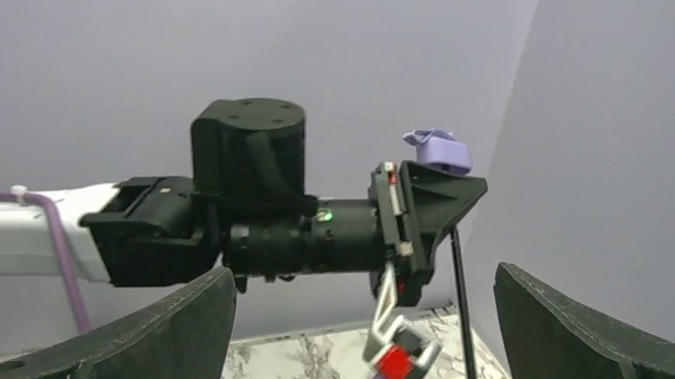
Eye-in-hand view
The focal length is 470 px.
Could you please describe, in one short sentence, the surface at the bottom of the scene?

It is a white surface with a marble-like pattern.

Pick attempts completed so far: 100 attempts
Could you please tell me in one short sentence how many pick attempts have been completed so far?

So far, 100 pick attempts have been completed.

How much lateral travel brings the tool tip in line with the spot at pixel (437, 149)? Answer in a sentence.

The sideways correction needed to align the end effector with the spot at pixel (437, 149) is 2.1 inches to the right.

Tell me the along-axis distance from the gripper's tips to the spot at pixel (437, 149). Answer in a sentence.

The forward distance from the fingertips along the gripper's axis to the spot at pixel (437, 149) is 8.2 inches.

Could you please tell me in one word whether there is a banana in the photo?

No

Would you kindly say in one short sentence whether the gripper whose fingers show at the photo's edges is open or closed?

The gripper is open.

